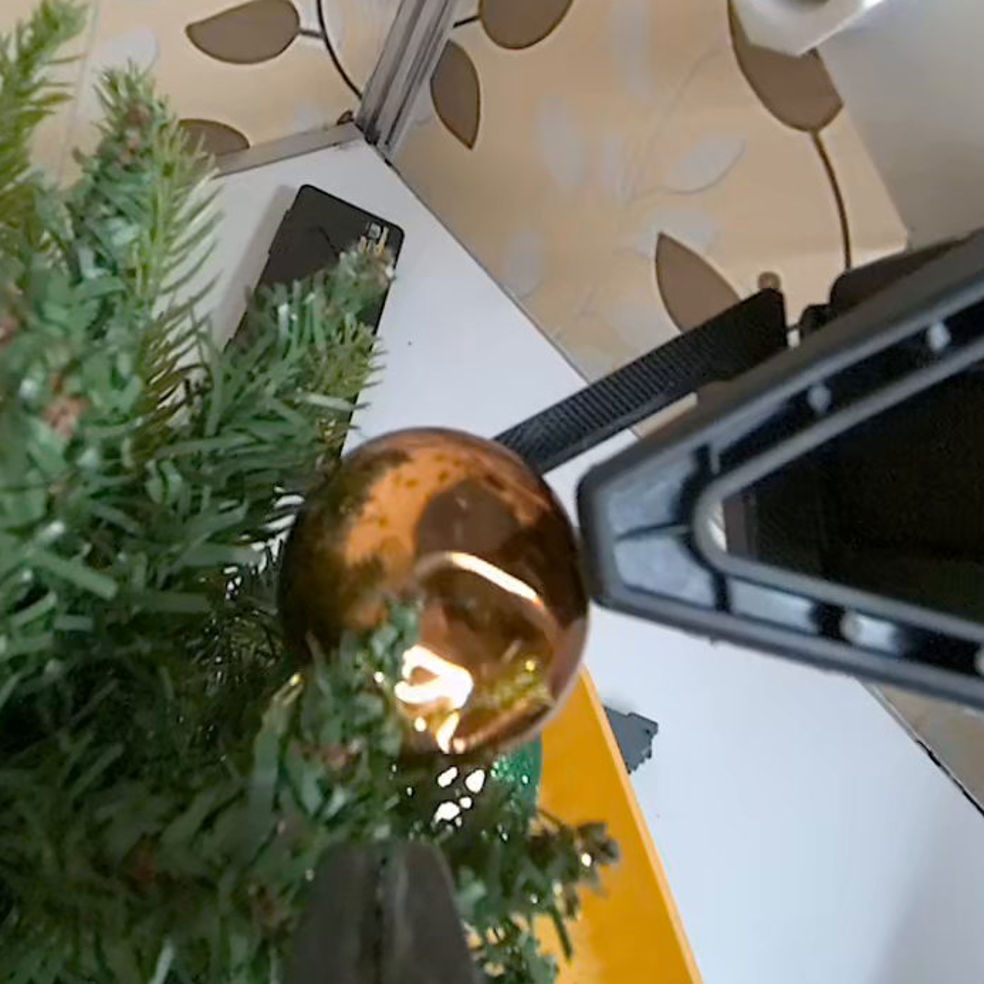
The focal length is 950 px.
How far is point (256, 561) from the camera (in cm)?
13.4
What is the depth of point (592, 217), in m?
0.778
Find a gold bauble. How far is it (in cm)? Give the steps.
Position in the image: (430, 587)
Endpoints: (320, 487), (572, 682)
Span in the image = √((572 - 320)² + (682 - 487)²) = 319 px
True span ≈ 4.1 cm
Depth = focal length × true span / span in the image = 950 × 4.1 / 319 = 12.2 cm
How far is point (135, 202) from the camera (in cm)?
13.7
